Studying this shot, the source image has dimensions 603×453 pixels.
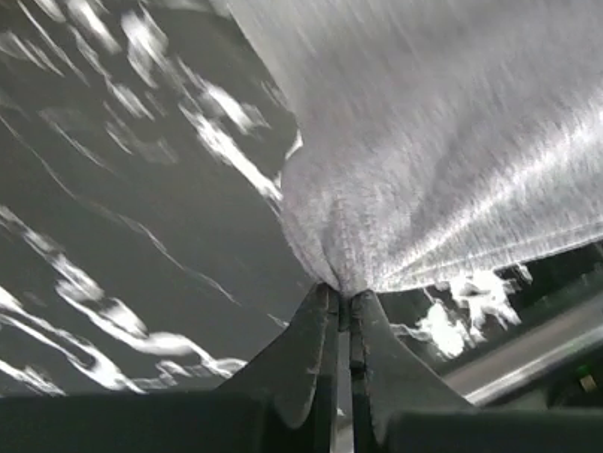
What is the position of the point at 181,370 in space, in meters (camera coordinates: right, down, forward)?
(-0.067, 0.081, 0.335)

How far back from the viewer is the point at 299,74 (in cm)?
22.1

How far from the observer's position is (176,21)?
0.210 m

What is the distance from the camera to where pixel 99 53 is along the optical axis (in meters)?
0.218

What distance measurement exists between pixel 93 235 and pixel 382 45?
155mm

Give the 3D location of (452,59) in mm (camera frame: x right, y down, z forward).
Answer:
(56, -62, 209)

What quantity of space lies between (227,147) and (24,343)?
6.58 inches

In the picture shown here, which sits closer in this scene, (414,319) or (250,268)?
(250,268)

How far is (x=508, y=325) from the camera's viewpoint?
314mm

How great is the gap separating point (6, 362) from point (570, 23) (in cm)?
32.2

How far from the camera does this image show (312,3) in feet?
0.671

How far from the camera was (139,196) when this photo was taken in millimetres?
259

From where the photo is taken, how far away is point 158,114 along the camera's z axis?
23.4cm

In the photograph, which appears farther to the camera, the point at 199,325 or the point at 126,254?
the point at 199,325

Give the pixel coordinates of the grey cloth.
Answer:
[548,82]

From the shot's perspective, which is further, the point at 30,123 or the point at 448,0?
the point at 30,123

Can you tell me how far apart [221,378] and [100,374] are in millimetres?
67

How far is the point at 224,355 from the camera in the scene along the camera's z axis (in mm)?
327
